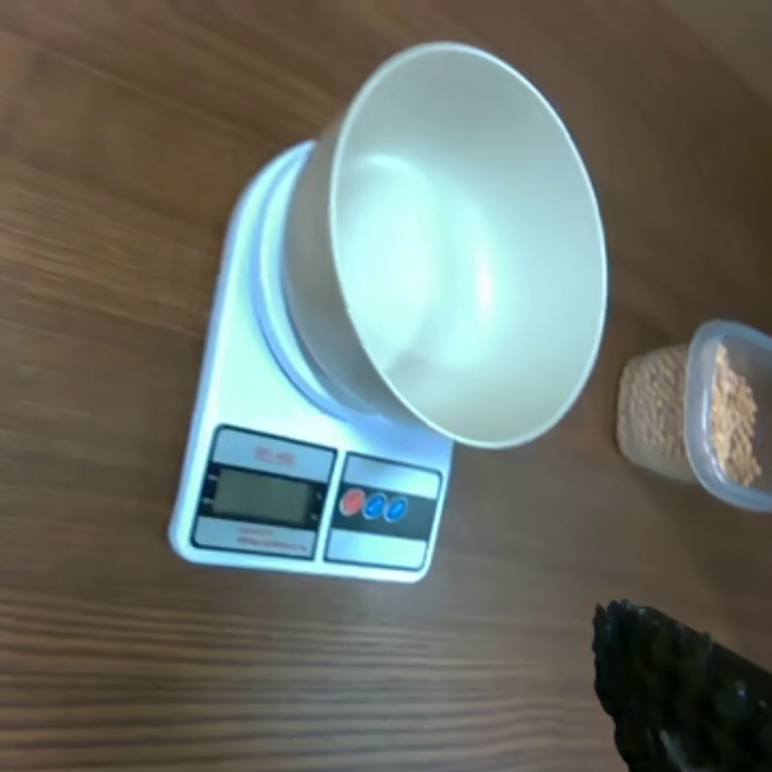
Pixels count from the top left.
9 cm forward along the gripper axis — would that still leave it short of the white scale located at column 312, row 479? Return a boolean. True
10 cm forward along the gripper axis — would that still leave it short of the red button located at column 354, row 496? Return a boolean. True
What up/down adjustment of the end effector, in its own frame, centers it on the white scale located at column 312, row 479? Go 11.3 cm down.
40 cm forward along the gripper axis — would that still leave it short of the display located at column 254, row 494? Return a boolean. False
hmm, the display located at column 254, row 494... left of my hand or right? Pretty sure it's left.
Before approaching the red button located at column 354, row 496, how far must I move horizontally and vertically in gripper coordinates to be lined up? Shift 3.2 cm right and 12.9 cm down.
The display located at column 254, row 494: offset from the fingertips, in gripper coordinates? It's 1.7 cm left, 11.1 cm down and 19.2 cm forward in the gripper's frame.
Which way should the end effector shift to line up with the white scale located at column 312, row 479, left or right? Right.
